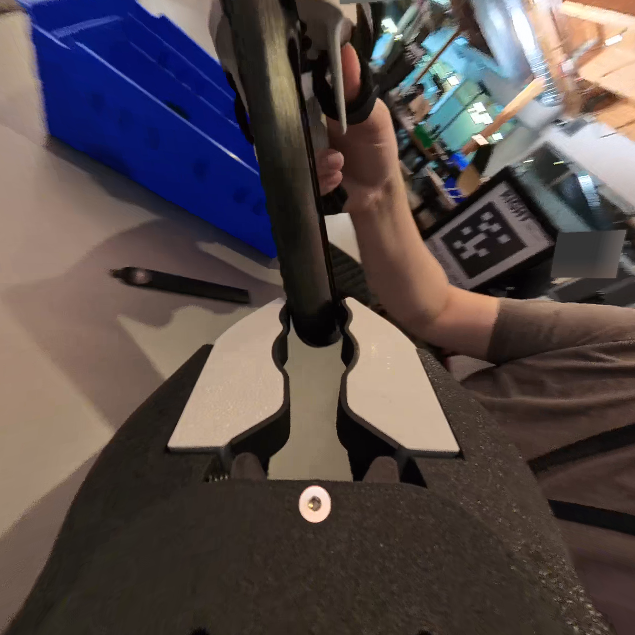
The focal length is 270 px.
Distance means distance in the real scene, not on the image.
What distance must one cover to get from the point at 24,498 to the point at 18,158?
0.908 feet

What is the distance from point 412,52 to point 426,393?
124.44 inches

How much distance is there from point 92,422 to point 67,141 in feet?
0.928

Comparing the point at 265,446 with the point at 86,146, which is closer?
the point at 265,446

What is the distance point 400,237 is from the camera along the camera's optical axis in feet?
0.954

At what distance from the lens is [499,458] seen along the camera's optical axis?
0.202 ft

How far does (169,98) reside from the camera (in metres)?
0.389

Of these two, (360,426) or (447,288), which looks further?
(447,288)

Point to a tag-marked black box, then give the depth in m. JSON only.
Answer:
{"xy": [487, 237], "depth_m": 0.727}

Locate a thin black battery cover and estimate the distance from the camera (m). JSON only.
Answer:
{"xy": [185, 284], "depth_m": 0.275}

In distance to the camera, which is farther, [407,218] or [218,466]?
[407,218]

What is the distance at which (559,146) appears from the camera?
16.386 feet

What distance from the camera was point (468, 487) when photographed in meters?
0.056

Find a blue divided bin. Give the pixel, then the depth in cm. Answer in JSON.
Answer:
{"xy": [148, 137], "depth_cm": 26.2}

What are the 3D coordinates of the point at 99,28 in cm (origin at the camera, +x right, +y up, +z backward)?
(-23.3, 30.8, -28.4)

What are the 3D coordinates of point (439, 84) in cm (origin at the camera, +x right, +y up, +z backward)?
(218.6, 418.0, -477.9)

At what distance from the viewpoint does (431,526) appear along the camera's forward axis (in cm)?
4.7

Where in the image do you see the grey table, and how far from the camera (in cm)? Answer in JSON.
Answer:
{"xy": [68, 343], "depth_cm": 19.4}

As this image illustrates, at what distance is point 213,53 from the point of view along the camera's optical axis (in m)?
0.704

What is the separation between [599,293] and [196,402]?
5.977ft

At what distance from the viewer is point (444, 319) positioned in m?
0.391
